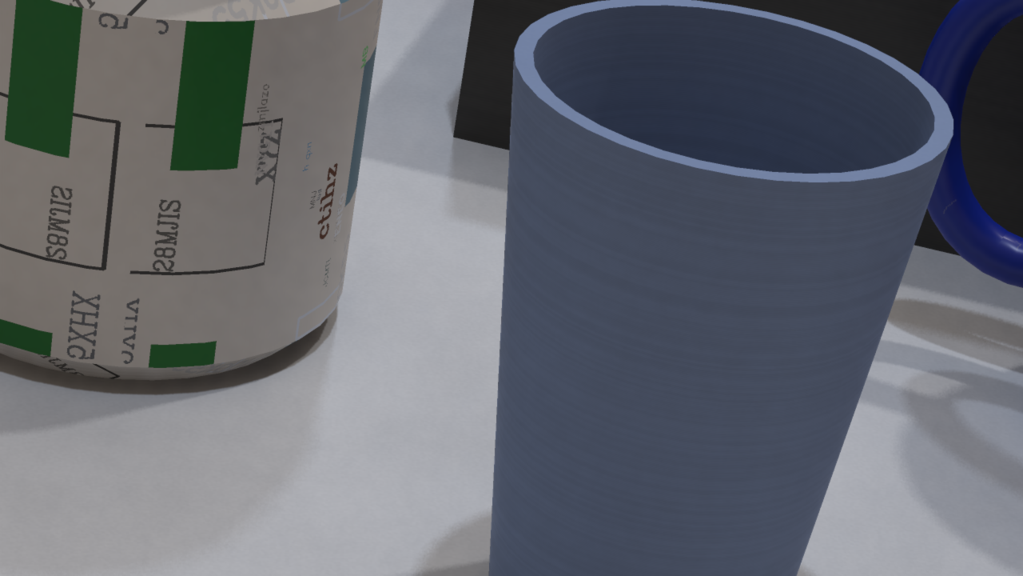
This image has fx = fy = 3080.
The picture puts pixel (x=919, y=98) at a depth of 0.49 m.
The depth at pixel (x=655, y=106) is 0.52 m.
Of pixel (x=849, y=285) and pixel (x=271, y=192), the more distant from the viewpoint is pixel (x=271, y=192).
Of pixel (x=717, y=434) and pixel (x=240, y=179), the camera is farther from pixel (x=240, y=179).
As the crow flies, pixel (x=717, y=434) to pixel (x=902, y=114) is 0.06 m.
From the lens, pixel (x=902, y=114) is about 0.50 m away.
